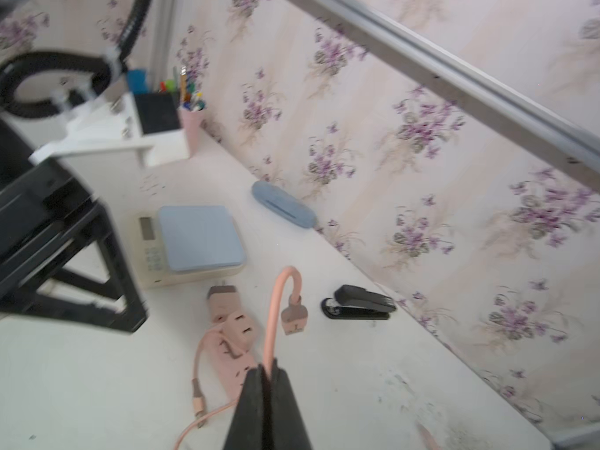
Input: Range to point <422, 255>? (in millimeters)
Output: About 644 mm from the camera.
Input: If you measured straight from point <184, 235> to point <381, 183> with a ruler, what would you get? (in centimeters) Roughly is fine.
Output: approx 40 cm
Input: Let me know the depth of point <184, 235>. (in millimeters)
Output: Point <184, 235> sits about 465 mm away.
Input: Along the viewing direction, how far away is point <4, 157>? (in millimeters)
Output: Point <4, 157> sits about 130 mm away.
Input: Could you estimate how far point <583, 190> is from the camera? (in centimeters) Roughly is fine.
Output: Approximately 50 cm.
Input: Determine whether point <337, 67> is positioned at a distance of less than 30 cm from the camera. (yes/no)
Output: No.
